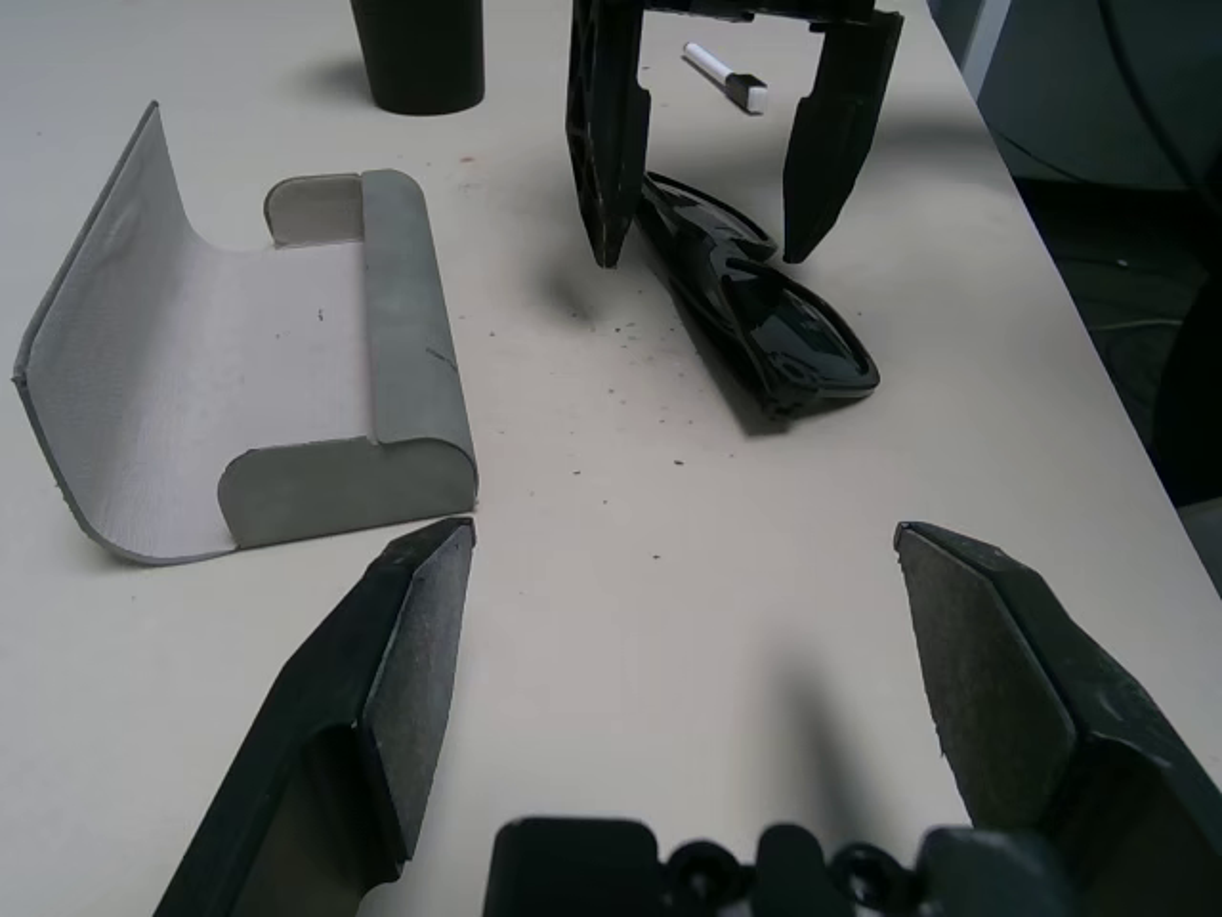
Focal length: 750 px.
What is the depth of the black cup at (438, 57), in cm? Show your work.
Actual span ≈ 5.7 cm
Opposite edges: (365, 57), (482, 57)
Apparent span = 482 - 365 = 117 px
Depth = focal length × actual span / apparent span = 750 × 5.7 / 117 = 36.5 cm
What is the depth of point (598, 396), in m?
0.215
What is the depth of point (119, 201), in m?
0.194
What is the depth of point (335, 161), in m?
0.334
